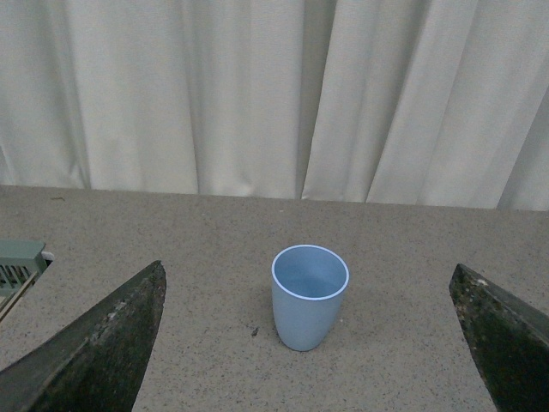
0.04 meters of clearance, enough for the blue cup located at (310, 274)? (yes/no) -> no
